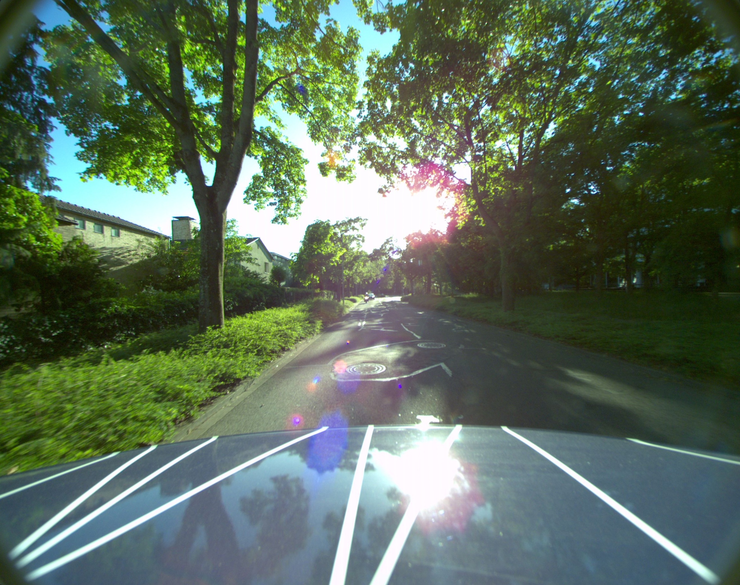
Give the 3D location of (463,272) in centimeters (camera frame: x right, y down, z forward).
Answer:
(1054, -265, 2971)

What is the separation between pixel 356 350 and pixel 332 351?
685 millimetres

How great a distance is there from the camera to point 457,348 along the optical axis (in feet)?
26.9

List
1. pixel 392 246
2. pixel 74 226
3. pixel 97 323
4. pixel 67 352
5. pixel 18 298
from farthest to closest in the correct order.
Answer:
pixel 392 246, pixel 74 226, pixel 97 323, pixel 67 352, pixel 18 298

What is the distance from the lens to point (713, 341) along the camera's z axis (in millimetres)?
5067

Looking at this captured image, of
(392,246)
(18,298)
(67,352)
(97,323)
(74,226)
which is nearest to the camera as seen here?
(18,298)

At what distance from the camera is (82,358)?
6.55m

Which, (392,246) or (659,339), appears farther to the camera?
(392,246)

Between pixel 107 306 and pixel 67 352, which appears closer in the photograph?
pixel 67 352

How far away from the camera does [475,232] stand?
28.0 m

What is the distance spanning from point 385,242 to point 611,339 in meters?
42.8

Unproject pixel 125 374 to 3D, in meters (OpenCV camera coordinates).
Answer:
(-3.65, 1.18, 3.86)

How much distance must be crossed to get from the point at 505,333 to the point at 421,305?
53.5 feet

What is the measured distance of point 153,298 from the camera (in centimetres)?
1225

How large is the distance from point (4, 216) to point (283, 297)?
14.9m

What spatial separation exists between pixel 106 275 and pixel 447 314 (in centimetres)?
1692

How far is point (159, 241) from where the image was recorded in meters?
18.6

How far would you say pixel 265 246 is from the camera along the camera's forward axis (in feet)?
105

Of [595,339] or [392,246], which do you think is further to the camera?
[392,246]

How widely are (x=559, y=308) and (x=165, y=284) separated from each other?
82.8 feet

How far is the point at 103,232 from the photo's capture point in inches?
581

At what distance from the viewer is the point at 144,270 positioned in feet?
52.7

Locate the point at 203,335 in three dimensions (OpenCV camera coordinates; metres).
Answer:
(-3.81, 0.91, 5.88)
